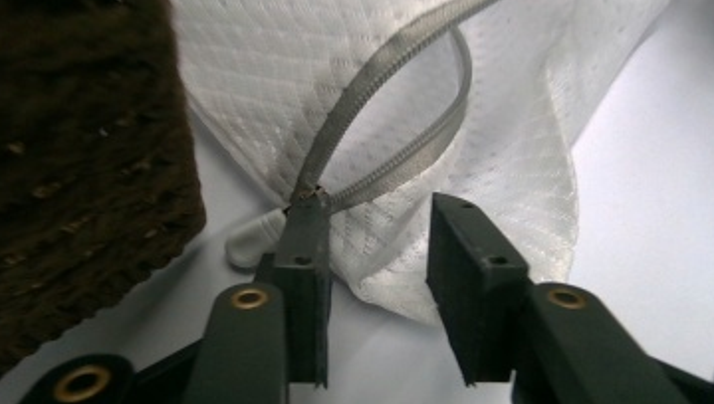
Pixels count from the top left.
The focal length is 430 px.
The estimated depth of the basket @ x=36, y=147 from the camera is 6 cm.
In the real scene, point x=326, y=107 and point x=183, y=155 are separated by 4 cm, point to point.
Measured from the camera, point x=54, y=187 is 7 cm away.
